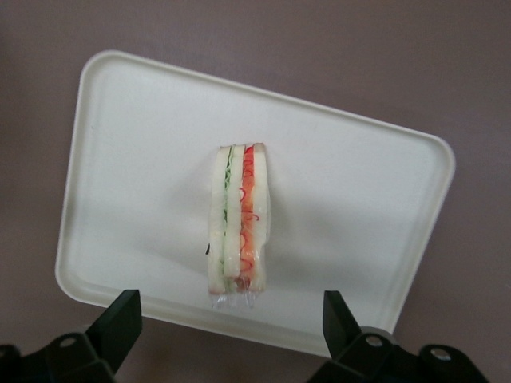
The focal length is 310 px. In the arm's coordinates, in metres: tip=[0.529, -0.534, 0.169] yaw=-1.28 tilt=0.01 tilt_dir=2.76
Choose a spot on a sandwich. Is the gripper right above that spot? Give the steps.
Sandwich: at (240, 219)
Spot straight below the gripper: (242, 245)
Error right in the image ≈ -0.001 m
Error up in the image ≈ 0.016 m
Image right, in the arm's axes = (cos(yaw), sin(yaw)) = (cos(-1.28), sin(-1.28)) = (0.287, -0.958)
Image up, in the arm's axes = (-sin(yaw), cos(yaw)) = (0.958, 0.287)
Move = error right × image right + error up × image up = -0.001 × (0.287, -0.958) + 0.016 × (0.958, 0.287) = (0.015, 0.006) m
New position = tip + move = (0.529, -0.534) + (0.015, 0.006) = (0.544, -0.528) m
Distance to move = √(0.015² + 0.006²) = 0.016 m
Lined up (within 0.02 m)? 0.016 < 0.02, so yes
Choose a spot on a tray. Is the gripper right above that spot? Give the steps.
Tray: at (144, 159)
Spot straight below the gripper: (242, 245)
Error right in the image ≈ -0.103 m
Error up in the image ≈ 0.062 m
Image right, in the arm's axes = (cos(yaw), sin(yaw)) = (cos(-1.28), sin(-1.28)) = (0.287, -0.958)
Image up, in the arm's axes = (-sin(yaw), cos(yaw)) = (0.958, 0.287)
Move = error right × image right + error up × image up = -0.103 × (0.287, -0.958) + 0.062 × (0.958, 0.287) = (0.030, 0.116) m
New position = tip + move = (0.529, -0.534) + (0.030, 0.116) = (0.559, -0.418) m
Distance to move = √(0.030² + 0.116²) = 0.120 m
Lined up (within 0.02 m)? 0.120 ≥ 0.02, so no
